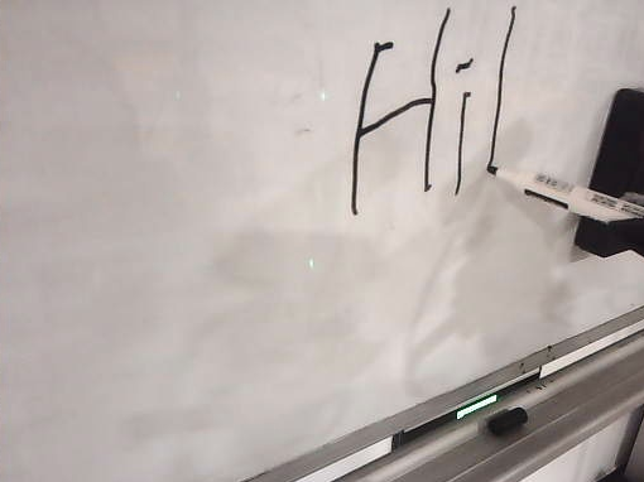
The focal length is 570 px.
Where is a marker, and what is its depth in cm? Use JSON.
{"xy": [587, 202], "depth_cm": 32.5}
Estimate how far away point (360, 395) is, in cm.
38.2
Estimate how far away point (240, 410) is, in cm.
32.0
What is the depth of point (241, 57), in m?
0.23
